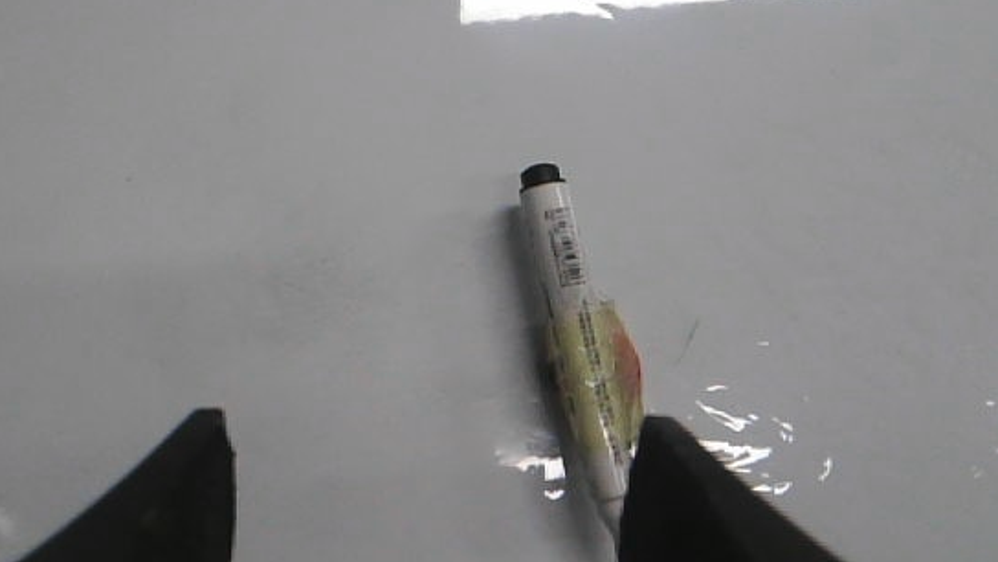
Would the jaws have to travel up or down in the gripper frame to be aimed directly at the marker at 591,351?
down
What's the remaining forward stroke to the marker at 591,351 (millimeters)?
~151 millimeters
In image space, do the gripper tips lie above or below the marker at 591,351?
below
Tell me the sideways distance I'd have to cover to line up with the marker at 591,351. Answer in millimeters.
52 millimeters to the right
